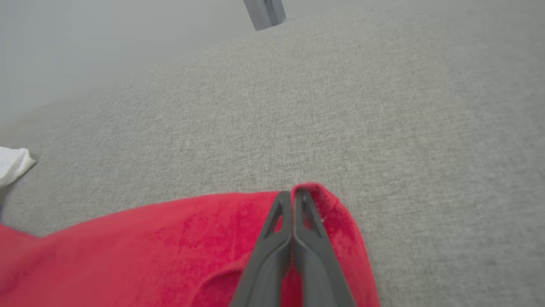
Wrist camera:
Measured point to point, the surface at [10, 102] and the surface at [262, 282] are 1.002 metres apart.
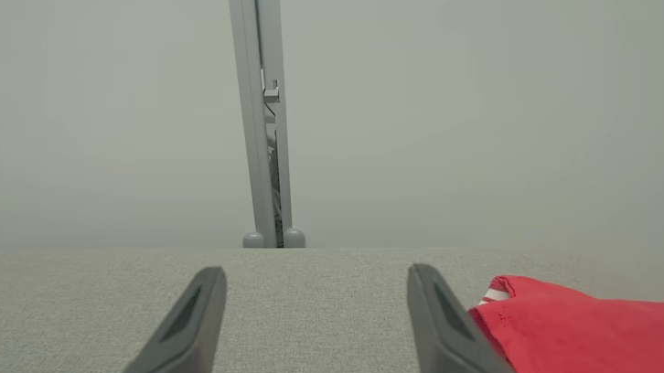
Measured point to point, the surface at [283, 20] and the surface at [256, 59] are 0.071 metres apart.
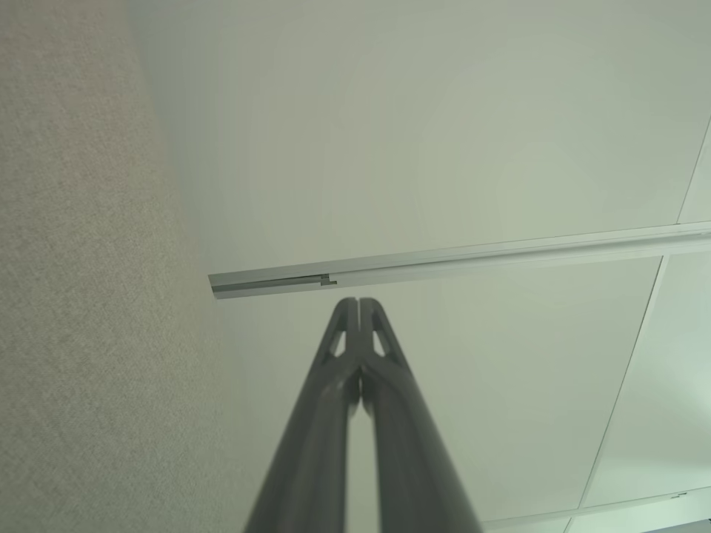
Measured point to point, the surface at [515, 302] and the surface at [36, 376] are 0.855 metres apart.
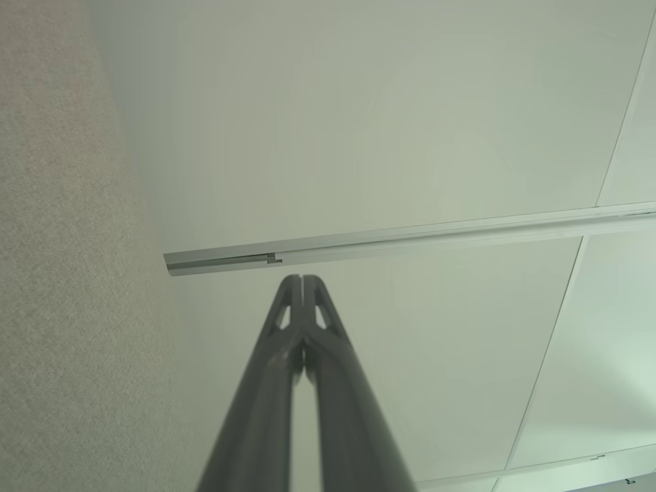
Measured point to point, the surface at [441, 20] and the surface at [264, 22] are 0.319 metres apart.
